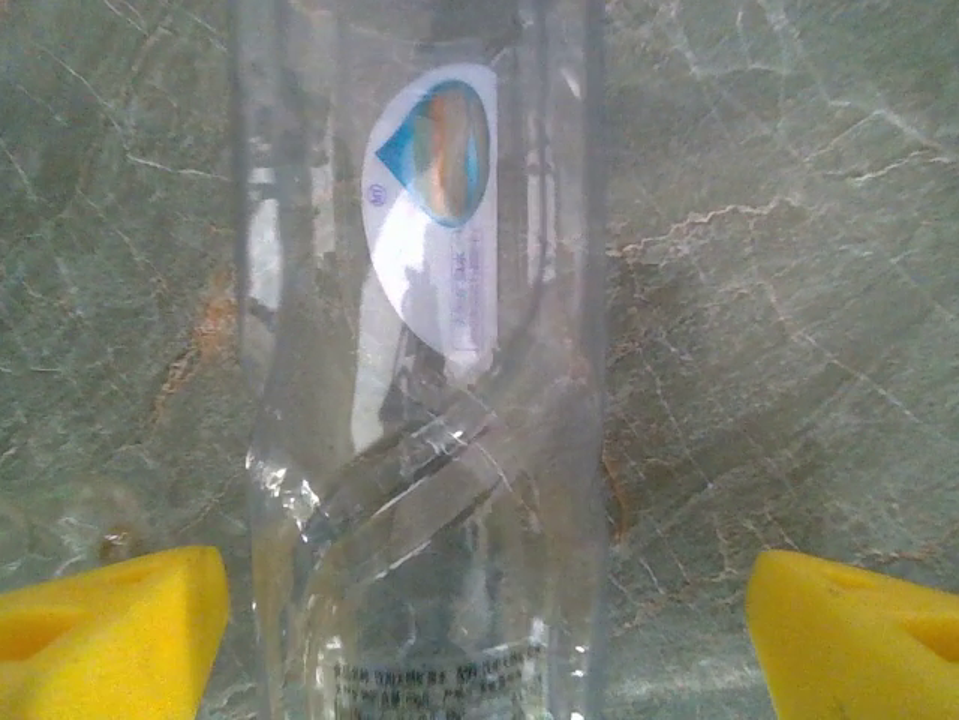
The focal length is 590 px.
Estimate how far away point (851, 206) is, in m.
0.10
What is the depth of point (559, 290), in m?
0.12
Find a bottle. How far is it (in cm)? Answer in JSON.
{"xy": [421, 263], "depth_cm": 11.6}
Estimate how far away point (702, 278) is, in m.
0.11
